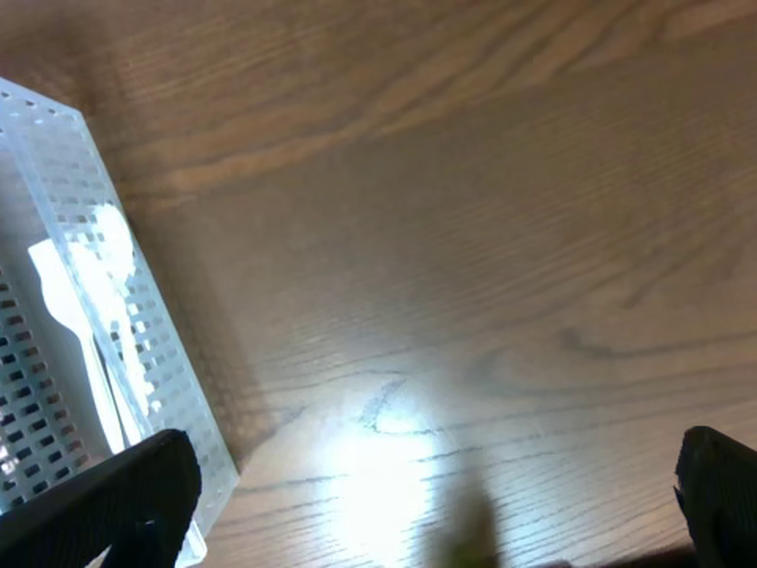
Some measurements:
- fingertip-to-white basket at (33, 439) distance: 40.6cm
